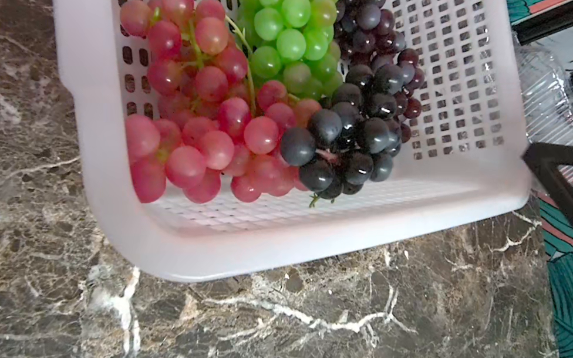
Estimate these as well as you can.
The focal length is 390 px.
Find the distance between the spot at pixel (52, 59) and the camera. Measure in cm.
21.1 centimeters.

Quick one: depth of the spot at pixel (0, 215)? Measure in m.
0.186 meters.

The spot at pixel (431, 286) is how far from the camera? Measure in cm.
40.5 centimeters.

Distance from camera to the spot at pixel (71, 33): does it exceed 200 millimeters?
Nope.

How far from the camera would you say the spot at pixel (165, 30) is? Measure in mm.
216 millimeters.

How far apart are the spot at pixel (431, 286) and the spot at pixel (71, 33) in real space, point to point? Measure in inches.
15.1 inches.

